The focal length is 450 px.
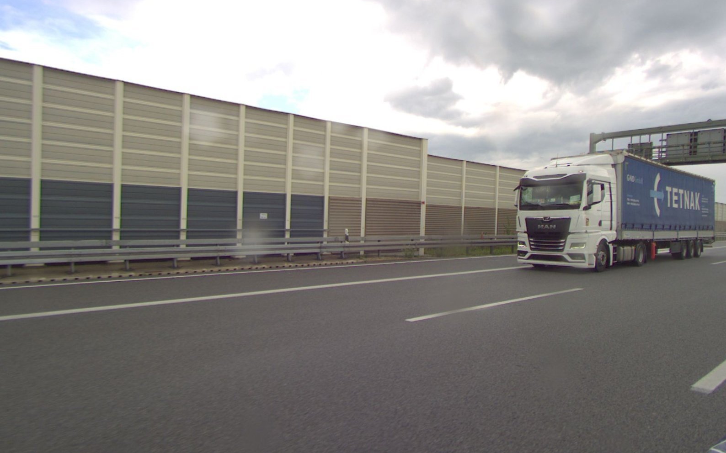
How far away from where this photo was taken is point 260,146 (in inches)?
660

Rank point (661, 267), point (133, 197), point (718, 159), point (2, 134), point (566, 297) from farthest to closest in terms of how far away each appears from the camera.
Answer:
point (718, 159)
point (661, 267)
point (133, 197)
point (2, 134)
point (566, 297)

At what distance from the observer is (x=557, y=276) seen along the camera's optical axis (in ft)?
42.8

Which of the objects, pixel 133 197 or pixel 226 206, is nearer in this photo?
pixel 133 197

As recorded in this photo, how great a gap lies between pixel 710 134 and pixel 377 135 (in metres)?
26.8

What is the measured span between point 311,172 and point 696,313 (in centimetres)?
1359

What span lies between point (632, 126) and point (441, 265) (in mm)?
28904

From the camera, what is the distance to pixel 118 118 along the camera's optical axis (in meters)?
13.6

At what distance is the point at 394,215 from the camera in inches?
836

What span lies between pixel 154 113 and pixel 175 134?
87 cm

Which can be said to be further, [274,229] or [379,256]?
[379,256]

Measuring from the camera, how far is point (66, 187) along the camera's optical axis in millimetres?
12939

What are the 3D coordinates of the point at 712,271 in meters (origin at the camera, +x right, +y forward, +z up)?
(11.33, 14.82, -1.39)

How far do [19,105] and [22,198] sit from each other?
2415 millimetres

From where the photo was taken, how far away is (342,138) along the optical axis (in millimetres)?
19249

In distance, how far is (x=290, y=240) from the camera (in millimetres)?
16431

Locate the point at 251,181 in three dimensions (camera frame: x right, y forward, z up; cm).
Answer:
(-410, 1661, 158)

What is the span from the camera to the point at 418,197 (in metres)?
22.2

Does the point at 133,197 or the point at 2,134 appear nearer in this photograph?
the point at 2,134

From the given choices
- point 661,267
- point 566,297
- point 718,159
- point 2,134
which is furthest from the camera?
point 718,159

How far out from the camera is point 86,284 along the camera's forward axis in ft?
33.1

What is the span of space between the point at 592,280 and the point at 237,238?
10702 millimetres

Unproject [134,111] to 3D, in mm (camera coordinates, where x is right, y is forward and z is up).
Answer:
(-7078, 13997, 3432)
